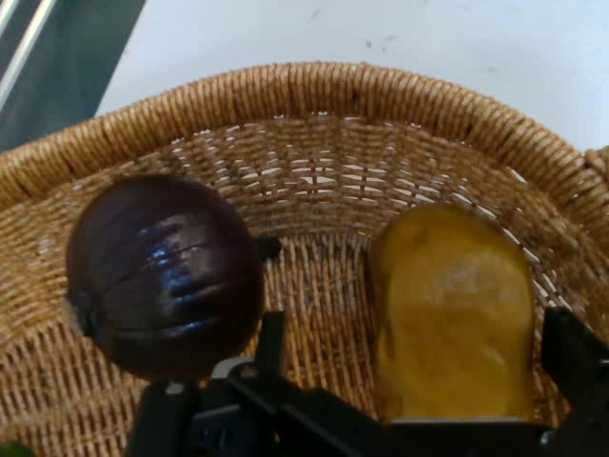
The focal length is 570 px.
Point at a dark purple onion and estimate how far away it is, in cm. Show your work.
Pixel: (164, 276)
Endpoints: (67, 277), (262, 277)
Size in pixels = 262 - 67 = 195 px
Physical size: about 6.8 cm
Depth = focal length * physical size / size in pixels = 570 * 6.8 / 195 = 19.9 cm
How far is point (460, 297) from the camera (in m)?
0.189
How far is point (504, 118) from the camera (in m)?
0.193
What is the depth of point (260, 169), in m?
0.241
